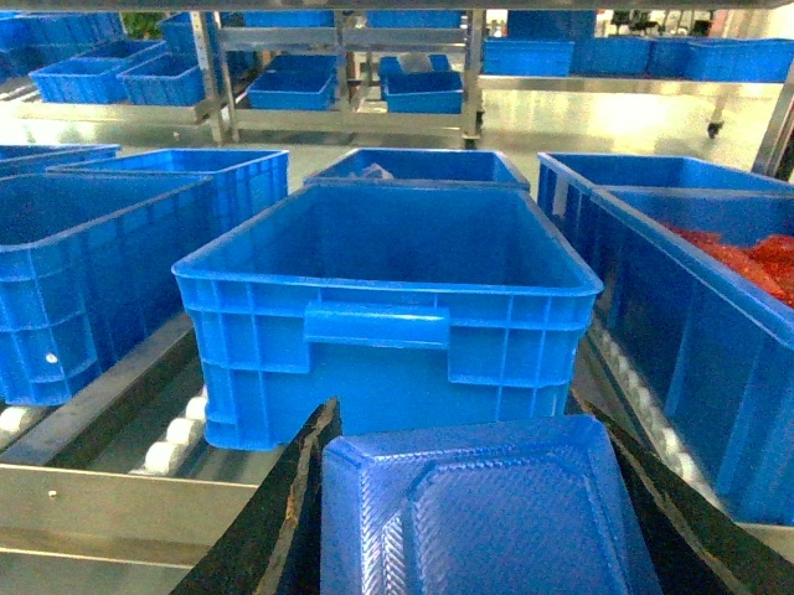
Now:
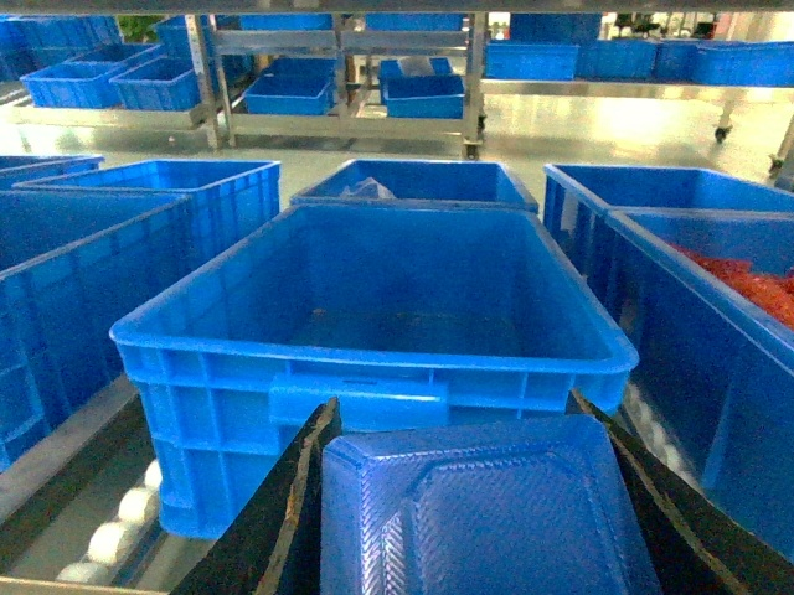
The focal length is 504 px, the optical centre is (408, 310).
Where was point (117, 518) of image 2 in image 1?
[166, 440]
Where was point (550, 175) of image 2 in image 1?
[543, 162]
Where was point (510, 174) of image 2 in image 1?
[505, 160]
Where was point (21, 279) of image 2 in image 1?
[80, 238]
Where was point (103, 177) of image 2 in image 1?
[124, 164]
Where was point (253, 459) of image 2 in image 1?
[287, 377]
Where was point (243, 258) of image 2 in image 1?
[268, 224]
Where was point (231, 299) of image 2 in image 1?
[259, 258]
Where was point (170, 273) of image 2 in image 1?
[194, 246]
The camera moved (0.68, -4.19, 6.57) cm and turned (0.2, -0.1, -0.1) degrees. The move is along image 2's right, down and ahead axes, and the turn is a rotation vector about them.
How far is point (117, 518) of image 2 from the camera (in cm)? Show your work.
Match in image 1: (166, 440)
Lens distortion: small
Corrected for the turn = (166, 440) rotated by (-0.2, 0.1, 0.1) degrees = (167, 441)
Parallax in y = 441 - 518 = -77 px
Pixels from centre = 441 - 310 = 131 px
Depth = (focal length · move down - pixels from centre · move ahead) / parallax = (504 · (-4.19) - 131 · 6.57) / (-77) = (-2111.76 - 860.67) / (-77) = -2972.43 / (-77) = 38.6 cm
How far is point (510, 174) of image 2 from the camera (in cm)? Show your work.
Match in image 1: (505, 160)
Lens distortion: small
Corrected for the turn = (505, 160) rotated by (-0.2, 0.1, 0.1) degrees = (506, 162)
Parallax in y = 162 - 174 = -12 px
Pixels from centre = 162 - 310 = -148 px
Depth = (focal length · move down - pixels from centre · move ahead) / parallax = (504 · (-4.19) - (-148) · 6.57) / (-12) = (-2111.76 - (-972.36)) / (-12) = -1139.4 / (-12) = 95.0 cm
